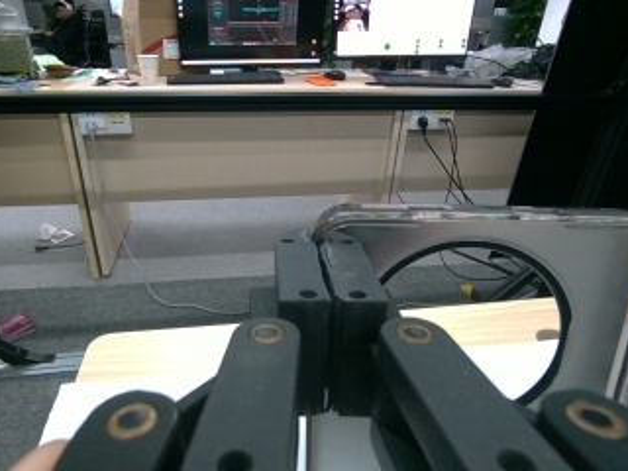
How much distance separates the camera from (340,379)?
8.2cm

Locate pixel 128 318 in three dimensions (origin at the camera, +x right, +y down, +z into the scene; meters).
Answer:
(-0.673, 0.303, 1.489)

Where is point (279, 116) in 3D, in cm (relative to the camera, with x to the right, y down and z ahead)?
(-13.0, -44.0, 157.2)

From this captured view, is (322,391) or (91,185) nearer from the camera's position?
(322,391)

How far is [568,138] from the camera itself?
135.8cm

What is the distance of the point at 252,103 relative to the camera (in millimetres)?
1065

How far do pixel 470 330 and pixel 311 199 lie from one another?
6.760 ft

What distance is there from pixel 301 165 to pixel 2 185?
1107 millimetres

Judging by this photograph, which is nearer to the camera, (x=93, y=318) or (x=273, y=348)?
(x=273, y=348)

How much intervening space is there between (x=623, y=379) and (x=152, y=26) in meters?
1.843

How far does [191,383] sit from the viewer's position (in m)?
0.405

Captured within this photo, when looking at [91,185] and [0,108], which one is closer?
[0,108]

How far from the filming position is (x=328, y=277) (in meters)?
0.090

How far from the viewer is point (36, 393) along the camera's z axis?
114.3cm

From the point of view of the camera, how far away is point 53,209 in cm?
222.9

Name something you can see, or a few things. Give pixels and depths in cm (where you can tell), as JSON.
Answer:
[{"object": "keyboard", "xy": [224, 77]}, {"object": "dark phone case", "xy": [619, 295], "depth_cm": 13.9}, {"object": "pale wooden tabletop", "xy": [157, 356], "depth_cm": 46.0}]

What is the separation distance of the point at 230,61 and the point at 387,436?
1.927 m

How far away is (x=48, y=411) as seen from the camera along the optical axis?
1.099 meters
